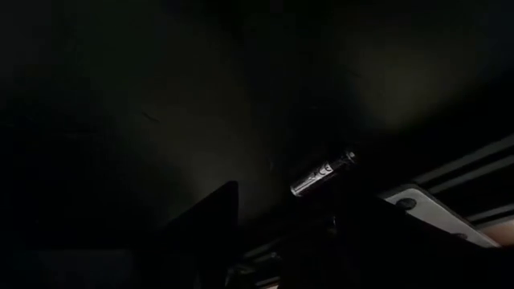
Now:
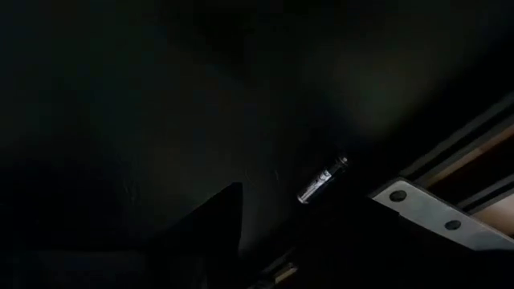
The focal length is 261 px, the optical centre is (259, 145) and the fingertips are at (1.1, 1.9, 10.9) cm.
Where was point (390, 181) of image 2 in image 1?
[403, 185]
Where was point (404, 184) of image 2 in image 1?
[416, 192]
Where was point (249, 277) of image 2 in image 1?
[229, 258]
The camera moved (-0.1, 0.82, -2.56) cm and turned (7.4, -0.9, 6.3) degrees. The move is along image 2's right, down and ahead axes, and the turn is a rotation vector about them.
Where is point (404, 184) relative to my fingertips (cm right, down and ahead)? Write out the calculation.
Match in image 1: (416, 192)
Lens distortion: small
Corrected for the turn = (416, 192) rotated by (-7.4, 0.9, -6.3) degrees = (432, 210)
Shift in x = 432 - 404 = 28 px
Pixels from centre = 432 - 259 = 173 px
Depth = (focal length · move right - pixels from centre · move ahead) / shift = (261 · (-0.1) - 173 · (-2.56)) / 28 = (-26.1 - (-442.88)) / 28 = 416.78 / 28 = 14.9 cm
Right of the camera = (x - centre x) · depth / focal length = (404 - 259) · 14.9 / 261 = 8.3 cm
Down from the camera = (y - centre y) · depth / focal length = (184 - 145) · 14.9 / 261 = 2.2 cm
From the fingertips = (right, down, depth) - fingertips = (8.3, 2.2, 14.9) - (1.1, 1.9, 10.9) = (7.2, 0.3, 4.0) cm
If I closed now, would that point be between the fingertips? no
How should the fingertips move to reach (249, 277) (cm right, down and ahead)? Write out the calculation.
Match in image 1: (229, 258)
Lens distortion: small
Corrected for the turn = (229, 258) rotated by (-7.4, 0.9, -6.3) degrees = (247, 303)
Shift in y = 303 - 277 = 26 px
Pixels from centre = 303 - 145 = 158 px
Depth = (focal length · move down - pixels from centre · move ahead) / shift = (261 · 0.82 - 158 · (-2.56)) / 26 = (214.02 - (-404.48)) / 26 = 618.5 / 26 = 23.8 cm
Right of the camera = (x - centre x) · depth / focal length = (249 - 259) · 23.8 / 261 = -0.9 cm
Down from the camera = (y - centre y) · depth / focal length = (277 - 145) · 23.8 / 261 = 12.0 cm
From the fingertips = (right, down, depth) - fingertips = (-0.9, 12.0, 23.8) - (1.1, 1.9, 10.9) = (-2.0, 10.1, 12.9) cm
If I closed now, would that point be between the fingertips? no
